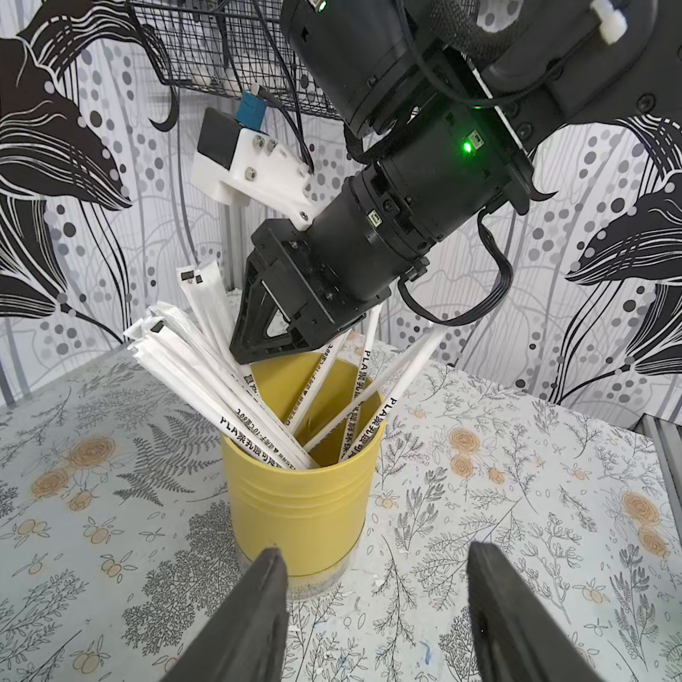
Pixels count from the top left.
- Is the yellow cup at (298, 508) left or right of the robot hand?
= left
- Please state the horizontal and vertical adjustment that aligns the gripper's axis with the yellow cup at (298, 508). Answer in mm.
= left: 46, then down: 103
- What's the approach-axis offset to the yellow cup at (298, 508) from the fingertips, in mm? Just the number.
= 105
